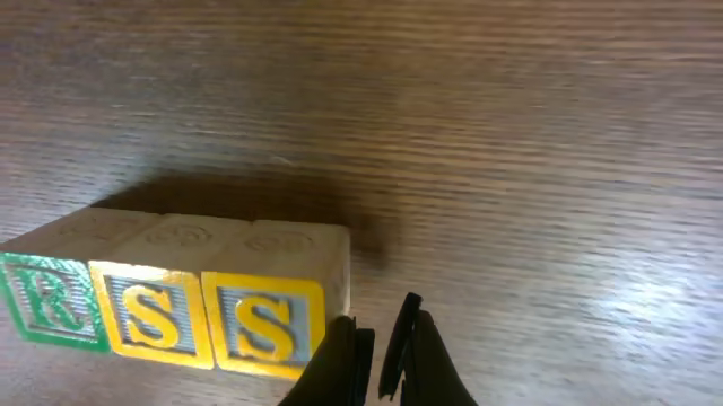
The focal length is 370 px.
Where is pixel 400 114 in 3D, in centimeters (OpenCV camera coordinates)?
(1.1, -2.3, 9.5)

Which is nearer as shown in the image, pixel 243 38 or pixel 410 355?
pixel 410 355

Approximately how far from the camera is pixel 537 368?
11.5 cm

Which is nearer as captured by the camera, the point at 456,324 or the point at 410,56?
the point at 410,56

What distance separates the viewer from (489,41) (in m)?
0.086

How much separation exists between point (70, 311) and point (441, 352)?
0.097 meters

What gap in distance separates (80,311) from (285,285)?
0.060 meters

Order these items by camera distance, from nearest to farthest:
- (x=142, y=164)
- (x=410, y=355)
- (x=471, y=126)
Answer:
(x=410, y=355)
(x=471, y=126)
(x=142, y=164)

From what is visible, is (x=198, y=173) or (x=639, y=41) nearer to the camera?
(x=639, y=41)

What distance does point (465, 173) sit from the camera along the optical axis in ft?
0.321

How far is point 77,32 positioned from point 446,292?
0.131 metres

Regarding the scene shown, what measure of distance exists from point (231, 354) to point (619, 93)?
0.377 feet

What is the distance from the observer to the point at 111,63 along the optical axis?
0.104 metres

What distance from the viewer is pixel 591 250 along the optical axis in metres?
0.099

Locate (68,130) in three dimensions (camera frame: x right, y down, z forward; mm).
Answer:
(-91, -23, 114)

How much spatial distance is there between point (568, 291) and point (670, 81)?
0.058m

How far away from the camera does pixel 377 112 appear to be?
0.316 ft

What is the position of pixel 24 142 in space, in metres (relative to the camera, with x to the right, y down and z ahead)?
(-0.109, -0.019, 0.119)

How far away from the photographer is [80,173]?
0.391ft

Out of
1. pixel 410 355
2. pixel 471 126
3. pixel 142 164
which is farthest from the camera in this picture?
pixel 142 164

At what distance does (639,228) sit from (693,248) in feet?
0.047

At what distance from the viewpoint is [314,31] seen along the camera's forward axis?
92mm

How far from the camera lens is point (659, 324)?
0.103 metres
